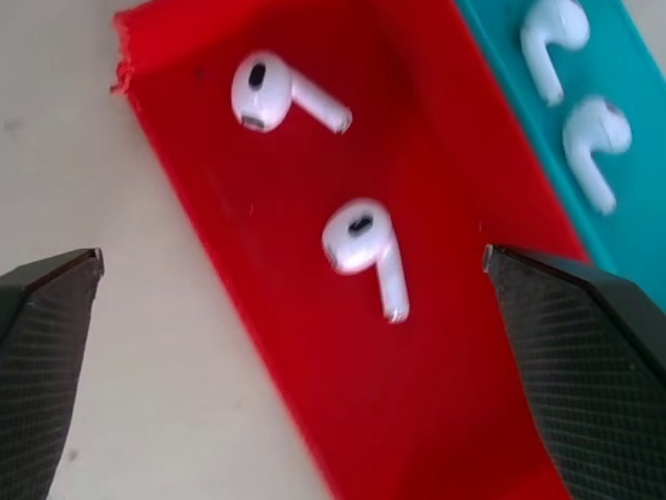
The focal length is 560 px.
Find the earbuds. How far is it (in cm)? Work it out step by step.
Location: (362, 242)
Edge pixels: (341, 273), (399, 253)
Size in the image = √((399 - 341)² + (273 - 253)²) = 61 px
Physical size ≈ 2.2 cm
Depth = focal length × physical size / size in the image = 560 × 2.2 / 61 = 20.2 cm
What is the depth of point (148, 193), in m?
0.192
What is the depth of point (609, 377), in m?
0.068
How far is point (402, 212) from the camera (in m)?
0.206
